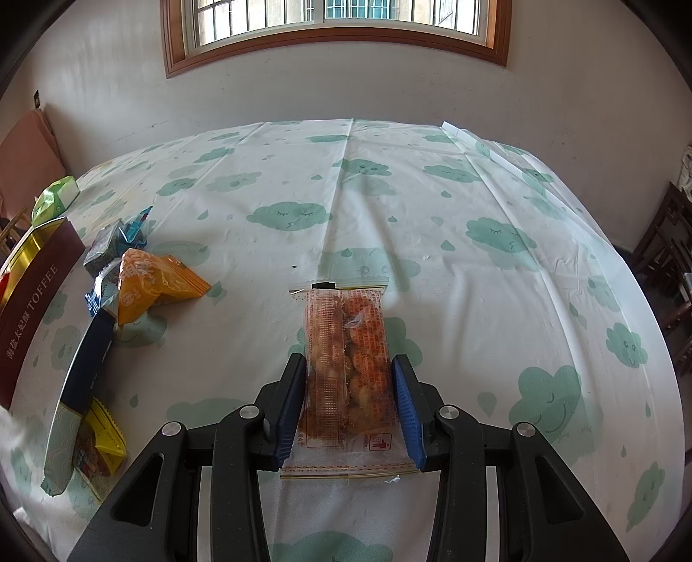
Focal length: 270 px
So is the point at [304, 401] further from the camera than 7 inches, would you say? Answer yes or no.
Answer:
no
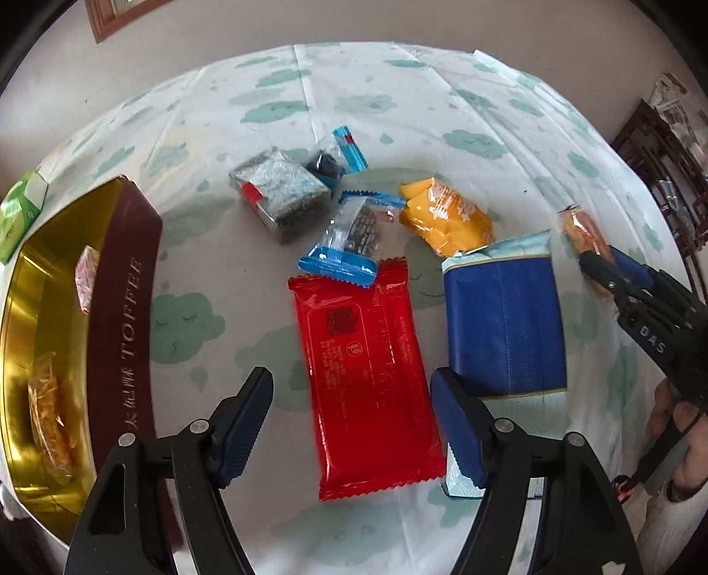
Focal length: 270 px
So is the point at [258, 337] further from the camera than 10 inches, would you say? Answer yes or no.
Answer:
no
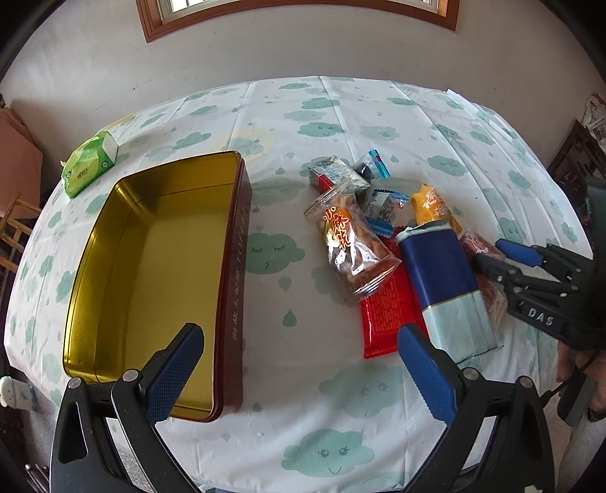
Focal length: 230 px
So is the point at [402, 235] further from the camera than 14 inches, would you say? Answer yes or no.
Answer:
no
